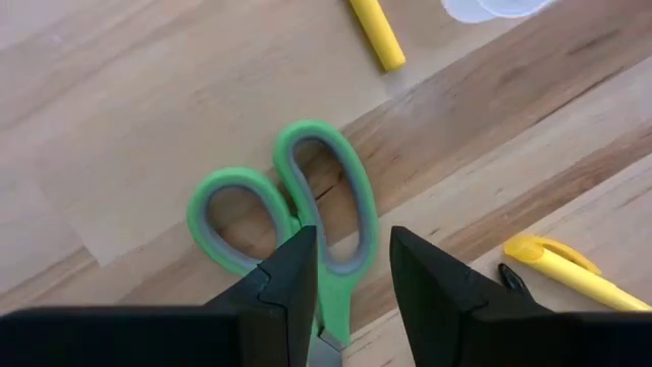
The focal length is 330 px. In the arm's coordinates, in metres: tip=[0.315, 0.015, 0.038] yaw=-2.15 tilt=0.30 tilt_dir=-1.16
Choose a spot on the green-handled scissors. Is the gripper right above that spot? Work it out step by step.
Green-handled scissors: at (305, 213)
Going straight down, the gripper lands at: (336, 221)
Error right in the image ≈ -0.015 m
Error up in the image ≈ 0.006 m
Image right, in the arm's axes = (cos(yaw), sin(yaw)) = (cos(-2.15), sin(-2.15)) = (-0.547, -0.837)
Image up, in the arm's axes = (-sin(yaw), cos(yaw)) = (0.837, -0.547)
Move = error right · image right + error up · image up = -0.015 · (-0.547, -0.837) + 0.006 · (0.837, -0.547) = (0.013, 0.009) m
Target = tip + move = (0.315, 0.015) + (0.013, 0.009) = (0.328, 0.024) m
Length of the move = √(0.013² + 0.009²) = 0.016 m
Lined up (within 0.02 m)? 0.016 < 0.02, so yes
